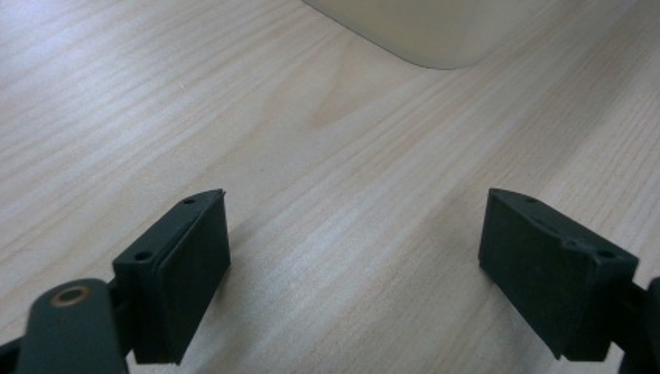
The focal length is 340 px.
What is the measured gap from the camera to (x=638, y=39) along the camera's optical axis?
0.159 meters

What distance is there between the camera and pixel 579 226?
69mm

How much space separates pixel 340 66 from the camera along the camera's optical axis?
146 millimetres

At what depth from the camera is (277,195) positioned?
0.379 ft

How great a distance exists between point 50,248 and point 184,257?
70 millimetres

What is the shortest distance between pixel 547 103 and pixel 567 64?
0.094 ft

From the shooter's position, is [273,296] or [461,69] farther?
[461,69]

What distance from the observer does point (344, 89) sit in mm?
140

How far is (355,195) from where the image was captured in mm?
116

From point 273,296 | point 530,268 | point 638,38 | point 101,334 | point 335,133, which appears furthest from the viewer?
point 638,38

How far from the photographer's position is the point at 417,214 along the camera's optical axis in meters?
0.113

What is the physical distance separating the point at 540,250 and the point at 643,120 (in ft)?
0.369

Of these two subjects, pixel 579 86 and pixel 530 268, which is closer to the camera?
pixel 530 268

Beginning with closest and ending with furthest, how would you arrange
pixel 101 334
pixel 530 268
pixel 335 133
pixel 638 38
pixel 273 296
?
pixel 101 334 → pixel 530 268 → pixel 273 296 → pixel 335 133 → pixel 638 38

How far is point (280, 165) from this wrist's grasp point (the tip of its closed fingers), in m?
0.032

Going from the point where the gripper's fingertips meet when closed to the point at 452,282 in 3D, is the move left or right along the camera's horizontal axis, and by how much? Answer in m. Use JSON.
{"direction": "right", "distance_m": 0.027}

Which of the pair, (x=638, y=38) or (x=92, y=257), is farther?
(x=638, y=38)

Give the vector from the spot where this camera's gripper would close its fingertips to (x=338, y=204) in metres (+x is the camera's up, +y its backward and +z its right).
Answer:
(0.002, -0.001, -0.007)

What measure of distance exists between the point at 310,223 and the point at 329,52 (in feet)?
0.271

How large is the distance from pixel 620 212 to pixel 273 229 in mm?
118

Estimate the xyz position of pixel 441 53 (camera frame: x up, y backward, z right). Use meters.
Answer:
(0.055, -0.138, 0.045)

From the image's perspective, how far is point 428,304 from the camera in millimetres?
99

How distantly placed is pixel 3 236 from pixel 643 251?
0.205m

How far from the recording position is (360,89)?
140 mm

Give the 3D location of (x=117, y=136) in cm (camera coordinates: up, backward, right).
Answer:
(1.9, -12.6, -8.0)

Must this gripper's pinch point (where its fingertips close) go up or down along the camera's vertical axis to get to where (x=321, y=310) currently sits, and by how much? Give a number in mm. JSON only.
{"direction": "down", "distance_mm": 28}

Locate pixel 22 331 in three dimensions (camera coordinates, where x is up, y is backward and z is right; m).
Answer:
(-0.036, -0.084, -0.076)
